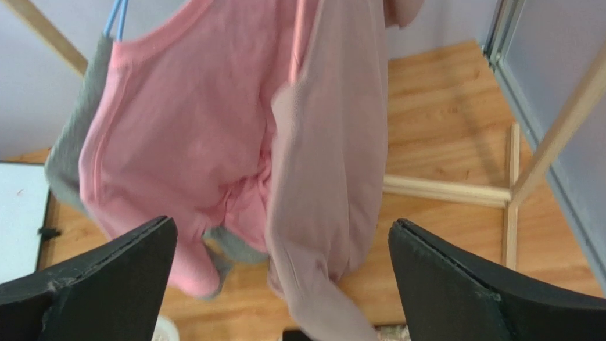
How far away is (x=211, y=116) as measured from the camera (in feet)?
1.265

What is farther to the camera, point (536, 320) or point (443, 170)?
point (443, 170)

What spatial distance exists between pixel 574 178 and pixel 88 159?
0.644 m

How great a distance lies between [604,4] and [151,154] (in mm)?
544

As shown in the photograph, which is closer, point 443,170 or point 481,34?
point 443,170

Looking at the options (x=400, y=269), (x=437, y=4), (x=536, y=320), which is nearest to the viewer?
(x=536, y=320)

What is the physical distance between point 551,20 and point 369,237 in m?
0.423

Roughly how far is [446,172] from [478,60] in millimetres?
243

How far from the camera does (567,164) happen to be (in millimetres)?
593

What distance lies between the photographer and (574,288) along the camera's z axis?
1.665 feet

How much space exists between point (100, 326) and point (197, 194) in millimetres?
354

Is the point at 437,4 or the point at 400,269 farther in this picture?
the point at 437,4

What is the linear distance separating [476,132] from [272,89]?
39.2 centimetres

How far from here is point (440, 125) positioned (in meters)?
0.665

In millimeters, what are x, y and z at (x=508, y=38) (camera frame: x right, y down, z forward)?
(369, -238, 701)

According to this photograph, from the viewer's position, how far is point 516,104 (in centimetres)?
67.9

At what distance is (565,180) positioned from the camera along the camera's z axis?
59.9 centimetres

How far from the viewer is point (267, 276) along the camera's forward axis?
0.585 meters

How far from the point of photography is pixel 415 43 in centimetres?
73.0

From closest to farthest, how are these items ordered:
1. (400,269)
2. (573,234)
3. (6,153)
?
1. (400,269)
2. (573,234)
3. (6,153)

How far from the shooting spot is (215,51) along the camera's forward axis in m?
0.351

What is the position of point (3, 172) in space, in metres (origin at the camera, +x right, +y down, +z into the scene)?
(-0.613, 0.004, 0.724)

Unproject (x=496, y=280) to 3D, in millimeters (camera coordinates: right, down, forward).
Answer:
(42, 24, 83)
